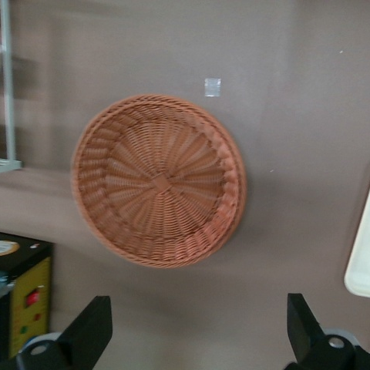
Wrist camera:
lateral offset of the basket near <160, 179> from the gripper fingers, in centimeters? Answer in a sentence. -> The left/right gap between the gripper fingers and the basket near <160, 179> measures 9.1 cm to the left.
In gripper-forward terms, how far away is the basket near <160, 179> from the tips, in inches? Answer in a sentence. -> To be level with the basket near <160, 179>, the gripper must still advance 14.8 in.
